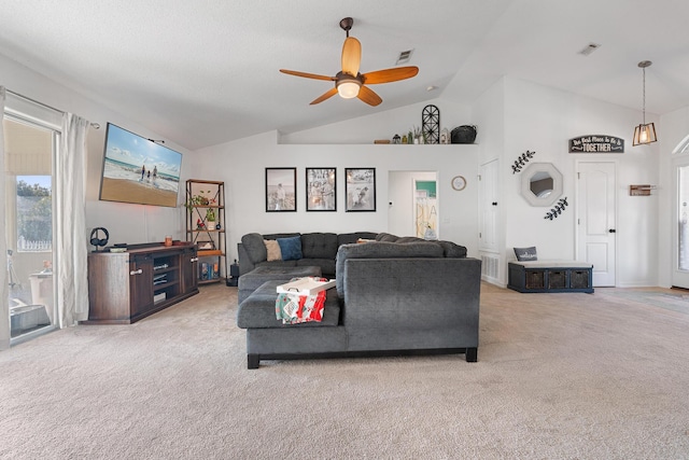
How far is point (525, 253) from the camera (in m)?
5.156
